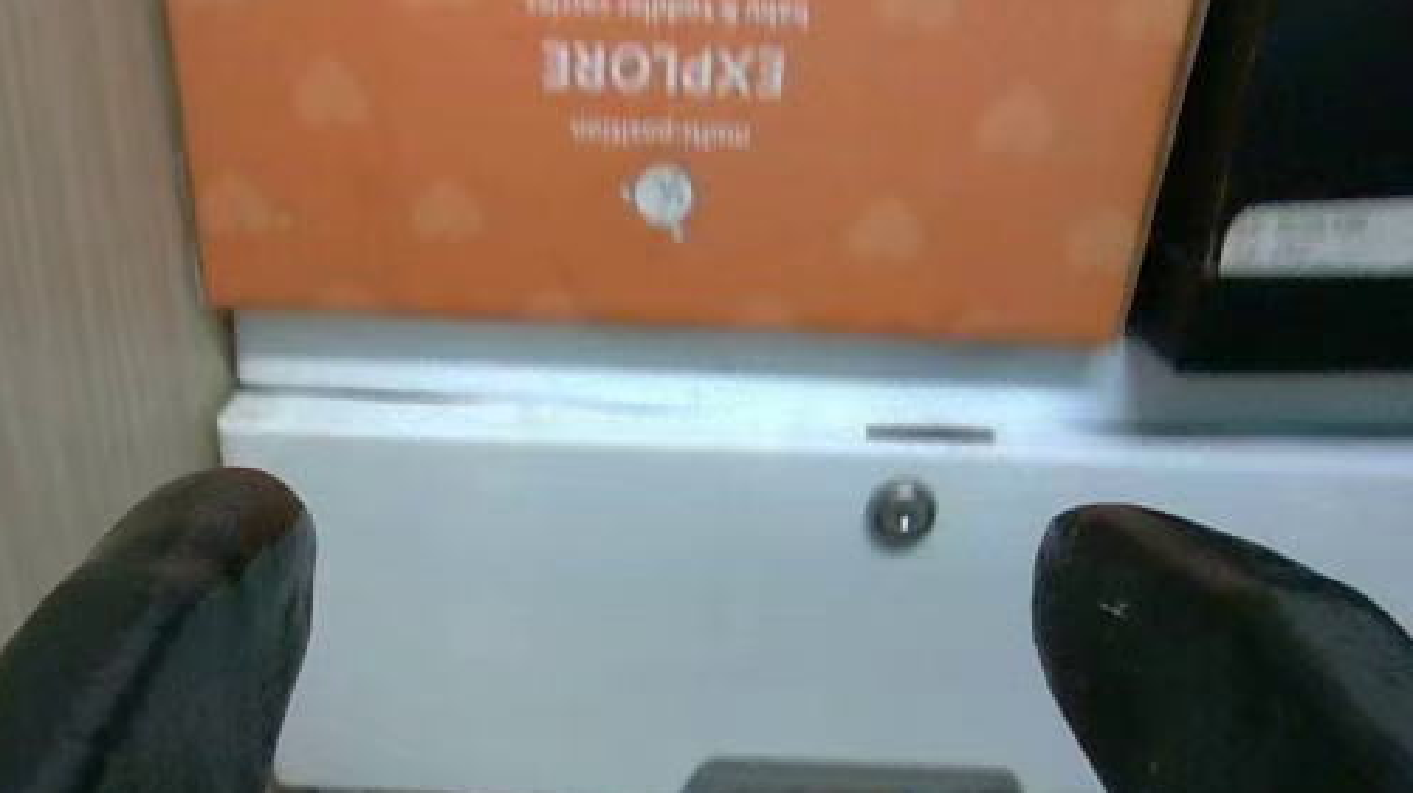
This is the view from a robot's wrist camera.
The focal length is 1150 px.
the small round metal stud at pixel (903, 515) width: 2cm
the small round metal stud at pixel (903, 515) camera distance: 35cm
